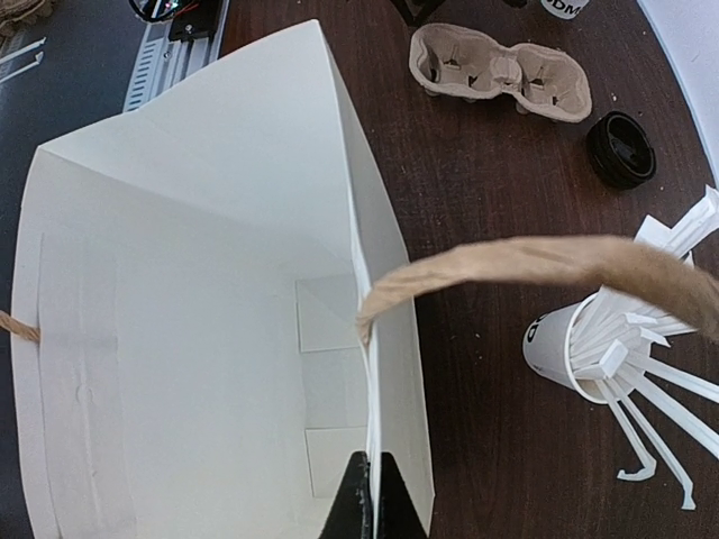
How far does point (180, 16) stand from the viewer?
41.0 centimetres

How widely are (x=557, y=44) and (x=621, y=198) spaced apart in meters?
0.23

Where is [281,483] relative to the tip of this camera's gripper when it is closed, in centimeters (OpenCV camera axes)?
(-4.6, 6.0, 8.5)

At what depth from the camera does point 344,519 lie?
0.203 feet

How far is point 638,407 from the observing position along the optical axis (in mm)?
344

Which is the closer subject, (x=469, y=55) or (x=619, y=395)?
(x=619, y=395)

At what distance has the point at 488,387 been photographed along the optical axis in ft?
1.14

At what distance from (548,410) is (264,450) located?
298 millimetres

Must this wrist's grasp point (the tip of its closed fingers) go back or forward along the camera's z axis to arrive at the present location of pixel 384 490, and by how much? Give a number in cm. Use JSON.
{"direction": "back", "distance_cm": 2.0}

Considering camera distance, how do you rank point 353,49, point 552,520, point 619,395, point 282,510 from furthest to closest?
point 353,49
point 552,520
point 619,395
point 282,510

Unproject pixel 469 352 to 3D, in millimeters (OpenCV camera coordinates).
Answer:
(101, 82, 354)

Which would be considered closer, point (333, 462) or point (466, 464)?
point (333, 462)

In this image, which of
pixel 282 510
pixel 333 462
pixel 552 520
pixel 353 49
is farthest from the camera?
pixel 353 49

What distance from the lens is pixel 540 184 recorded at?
38.5 centimetres

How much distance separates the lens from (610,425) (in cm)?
34.0

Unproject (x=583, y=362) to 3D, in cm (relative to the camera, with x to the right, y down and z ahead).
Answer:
(15.6, 6.8, 23.6)

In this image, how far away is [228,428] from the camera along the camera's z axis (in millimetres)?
166

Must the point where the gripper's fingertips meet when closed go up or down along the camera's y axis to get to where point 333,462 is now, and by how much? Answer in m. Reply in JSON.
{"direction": "down", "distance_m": 0.067}

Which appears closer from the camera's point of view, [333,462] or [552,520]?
[333,462]

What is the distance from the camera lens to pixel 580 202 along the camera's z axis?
0.38 meters

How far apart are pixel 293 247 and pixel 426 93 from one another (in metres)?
0.30

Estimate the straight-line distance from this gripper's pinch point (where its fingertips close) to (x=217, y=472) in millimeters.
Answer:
101

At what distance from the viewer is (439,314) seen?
360 mm

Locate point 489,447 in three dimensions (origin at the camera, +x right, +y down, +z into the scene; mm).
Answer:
(124, 180, 338)

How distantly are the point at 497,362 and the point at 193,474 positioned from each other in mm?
295

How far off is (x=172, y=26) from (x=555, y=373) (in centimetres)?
60.9

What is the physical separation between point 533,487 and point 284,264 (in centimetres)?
34.4
